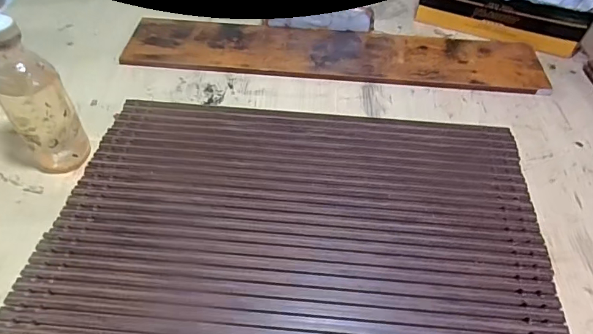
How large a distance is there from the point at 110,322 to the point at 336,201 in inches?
10.80

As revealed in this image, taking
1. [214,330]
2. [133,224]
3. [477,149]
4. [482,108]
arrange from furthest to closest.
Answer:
[482,108] → [477,149] → [133,224] → [214,330]

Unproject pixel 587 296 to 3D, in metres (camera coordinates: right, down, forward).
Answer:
(0.339, 0.151, 0.477)

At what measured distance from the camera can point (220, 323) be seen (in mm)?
399

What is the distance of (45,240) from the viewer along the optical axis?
0.456 m

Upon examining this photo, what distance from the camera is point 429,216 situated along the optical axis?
0.489 meters

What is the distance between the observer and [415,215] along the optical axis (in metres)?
0.492

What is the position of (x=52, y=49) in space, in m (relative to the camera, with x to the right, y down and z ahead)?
(-0.446, -0.215, 0.748)

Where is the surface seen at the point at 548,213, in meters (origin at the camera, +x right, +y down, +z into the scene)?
(0.342, 0.064, 0.555)

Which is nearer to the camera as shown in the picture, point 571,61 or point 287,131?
point 287,131

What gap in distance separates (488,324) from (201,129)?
16.54 inches

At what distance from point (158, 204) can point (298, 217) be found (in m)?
0.168

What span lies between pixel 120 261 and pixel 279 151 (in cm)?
23.3

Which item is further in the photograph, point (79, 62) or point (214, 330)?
point (79, 62)

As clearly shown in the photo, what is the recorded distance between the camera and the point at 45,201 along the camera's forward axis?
54.0 cm

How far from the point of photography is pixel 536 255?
46.2 cm

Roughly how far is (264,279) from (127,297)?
14.0cm

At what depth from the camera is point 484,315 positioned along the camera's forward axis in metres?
0.417

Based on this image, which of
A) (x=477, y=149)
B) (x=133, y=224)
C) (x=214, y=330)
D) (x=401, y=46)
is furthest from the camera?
(x=401, y=46)

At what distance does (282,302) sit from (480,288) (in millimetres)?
211

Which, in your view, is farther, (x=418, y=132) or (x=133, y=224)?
(x=418, y=132)

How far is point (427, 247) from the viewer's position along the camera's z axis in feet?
1.517

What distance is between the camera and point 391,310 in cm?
41.6
